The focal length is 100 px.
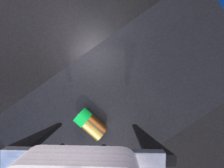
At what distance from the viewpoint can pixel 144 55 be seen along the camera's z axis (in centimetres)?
21.9

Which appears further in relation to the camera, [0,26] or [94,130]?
[0,26]

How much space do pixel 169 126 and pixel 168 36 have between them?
0.191 m

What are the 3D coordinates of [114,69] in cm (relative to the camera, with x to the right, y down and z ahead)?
(0.6, -3.2, 22.0)

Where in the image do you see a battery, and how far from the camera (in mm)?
(90, 124), 193 mm

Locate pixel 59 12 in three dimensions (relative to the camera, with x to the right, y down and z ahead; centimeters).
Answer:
(-11.2, -15.3, 22.1)

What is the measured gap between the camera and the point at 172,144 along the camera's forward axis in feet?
0.741

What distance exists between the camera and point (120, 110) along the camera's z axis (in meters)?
0.223

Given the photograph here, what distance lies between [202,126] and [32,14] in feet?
1.441

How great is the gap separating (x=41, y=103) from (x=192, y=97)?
324mm

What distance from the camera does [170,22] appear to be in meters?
0.216

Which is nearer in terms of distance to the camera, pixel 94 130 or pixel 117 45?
pixel 94 130

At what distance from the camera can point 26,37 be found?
0.223m

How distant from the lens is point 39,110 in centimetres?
22.5

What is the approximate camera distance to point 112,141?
0.225 m

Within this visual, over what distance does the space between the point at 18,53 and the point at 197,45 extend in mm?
382

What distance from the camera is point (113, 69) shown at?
0.723 feet

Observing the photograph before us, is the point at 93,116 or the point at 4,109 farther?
the point at 4,109
